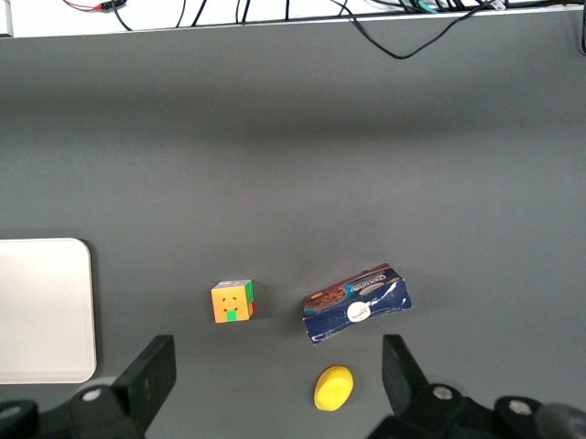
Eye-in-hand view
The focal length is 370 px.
1. distance from the spot at pixel x=307, y=37 to the spot at pixel x=298, y=329 (inches)? Format: JSON
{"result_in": 19.7}
2. distance from the spot at pixel x=317, y=157 to the spot at pixel x=253, y=16 (inches)? Format: JSON
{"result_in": 10.2}
3. distance from the spot at pixel x=152, y=263 to the spot at pixel x=328, y=88 (inches)? Format: JSON
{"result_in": 16.9}
4. From this vantage point, how far off is the spot at pixel x=298, y=329 (inches)? Format: JSON
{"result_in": 25.0}
5. From where this photo was taken, how far away is the spot at pixel x=152, y=263 (inches)? Format: JSON
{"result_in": 25.0}
6. depth from camera for the spot at pixel x=478, y=227
Report lengths in inches. Format: JSON
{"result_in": 24.4}
7. What's the camera's distance to the spot at pixel x=253, y=16 (inches)? Format: JSON
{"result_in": 24.1}
